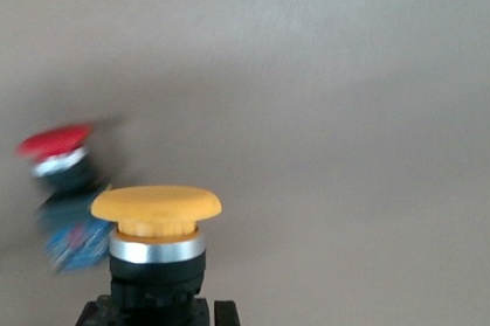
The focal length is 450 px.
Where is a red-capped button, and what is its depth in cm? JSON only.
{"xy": [45, 145], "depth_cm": 25.0}
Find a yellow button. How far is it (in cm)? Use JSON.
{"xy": [152, 210], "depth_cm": 13.3}
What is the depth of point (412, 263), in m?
0.288
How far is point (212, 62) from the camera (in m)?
0.263
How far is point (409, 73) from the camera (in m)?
0.261
